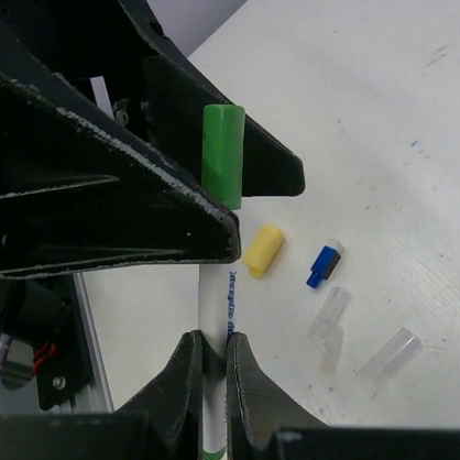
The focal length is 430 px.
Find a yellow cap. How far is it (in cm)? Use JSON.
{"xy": [263, 249], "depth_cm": 36.4}
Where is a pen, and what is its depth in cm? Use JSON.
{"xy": [219, 292], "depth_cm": 13.4}
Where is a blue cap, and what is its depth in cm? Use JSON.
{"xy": [325, 262], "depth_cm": 33.2}
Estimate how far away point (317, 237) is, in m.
0.36
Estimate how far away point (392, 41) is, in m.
0.40
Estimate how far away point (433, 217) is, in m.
0.31
